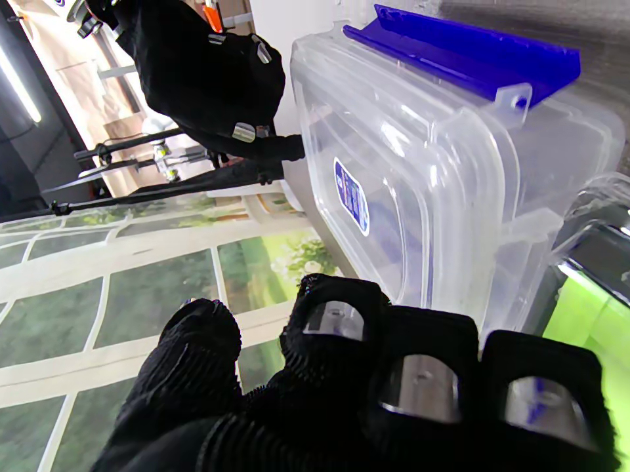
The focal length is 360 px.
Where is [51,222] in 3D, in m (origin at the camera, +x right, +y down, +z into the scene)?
(-0.667, -0.033, 0.912)

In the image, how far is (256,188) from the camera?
39.91 inches

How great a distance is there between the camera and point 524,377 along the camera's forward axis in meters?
0.08

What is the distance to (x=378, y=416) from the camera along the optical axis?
0.08 m

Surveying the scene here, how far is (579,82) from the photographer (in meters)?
0.14

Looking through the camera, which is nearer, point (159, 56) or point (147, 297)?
point (159, 56)

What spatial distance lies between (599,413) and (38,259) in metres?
0.94

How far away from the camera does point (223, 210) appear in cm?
91.0

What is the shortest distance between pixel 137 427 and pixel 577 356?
0.11 m

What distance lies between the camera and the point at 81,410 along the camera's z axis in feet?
1.39

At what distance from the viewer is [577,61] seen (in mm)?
123

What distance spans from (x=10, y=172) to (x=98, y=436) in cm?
332.4

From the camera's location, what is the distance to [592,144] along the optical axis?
0.410 ft

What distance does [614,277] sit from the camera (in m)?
0.10

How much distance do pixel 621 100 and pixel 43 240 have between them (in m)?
1.02

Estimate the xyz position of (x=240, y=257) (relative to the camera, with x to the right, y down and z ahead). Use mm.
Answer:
(-148, 43, 715)

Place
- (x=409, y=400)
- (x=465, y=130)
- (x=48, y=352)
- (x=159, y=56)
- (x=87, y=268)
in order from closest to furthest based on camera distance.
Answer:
(x=409, y=400)
(x=465, y=130)
(x=159, y=56)
(x=48, y=352)
(x=87, y=268)

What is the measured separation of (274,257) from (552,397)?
0.65 m

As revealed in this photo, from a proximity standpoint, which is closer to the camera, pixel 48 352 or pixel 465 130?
pixel 465 130

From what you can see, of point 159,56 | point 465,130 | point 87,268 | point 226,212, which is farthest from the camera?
point 226,212

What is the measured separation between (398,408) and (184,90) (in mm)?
241

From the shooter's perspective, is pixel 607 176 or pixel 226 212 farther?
pixel 226 212

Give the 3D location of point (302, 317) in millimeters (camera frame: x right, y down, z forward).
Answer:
(-3, 23, 100)
